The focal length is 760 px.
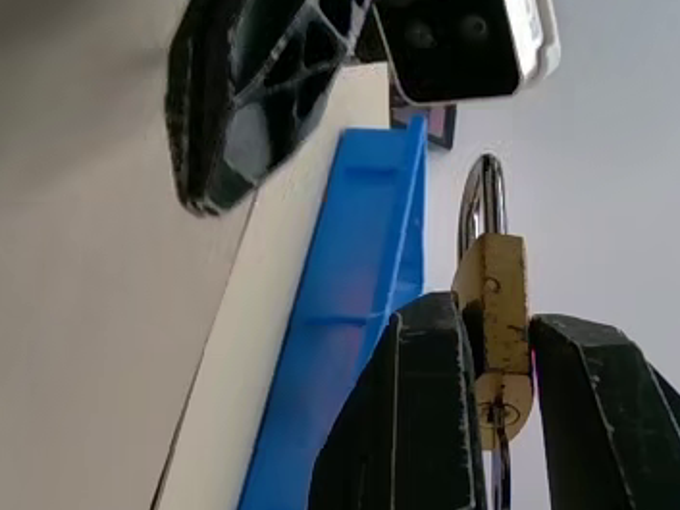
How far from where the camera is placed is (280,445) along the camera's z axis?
1.501 ft

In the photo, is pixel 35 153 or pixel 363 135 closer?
pixel 35 153

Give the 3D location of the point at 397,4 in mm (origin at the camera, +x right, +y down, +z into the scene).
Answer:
(17, -71, 219)

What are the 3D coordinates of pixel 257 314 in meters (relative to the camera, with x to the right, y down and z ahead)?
(-0.047, 0.035, 0.448)

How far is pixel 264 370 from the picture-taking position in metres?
0.473

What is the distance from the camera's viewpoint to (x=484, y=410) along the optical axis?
9.9 centimetres

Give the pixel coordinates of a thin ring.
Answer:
(497, 487)

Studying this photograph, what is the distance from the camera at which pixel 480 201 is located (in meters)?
0.141

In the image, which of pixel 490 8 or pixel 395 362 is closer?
pixel 395 362

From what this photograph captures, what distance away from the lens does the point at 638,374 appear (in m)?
0.074

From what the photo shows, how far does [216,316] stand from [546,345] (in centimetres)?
30.0

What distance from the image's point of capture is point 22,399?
223mm

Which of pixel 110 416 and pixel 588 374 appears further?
pixel 110 416

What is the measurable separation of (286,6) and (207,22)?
1.4 cm

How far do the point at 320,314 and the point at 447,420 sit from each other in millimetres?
440

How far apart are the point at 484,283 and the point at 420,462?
42mm

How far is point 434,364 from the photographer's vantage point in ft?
0.260

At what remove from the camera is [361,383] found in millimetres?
79
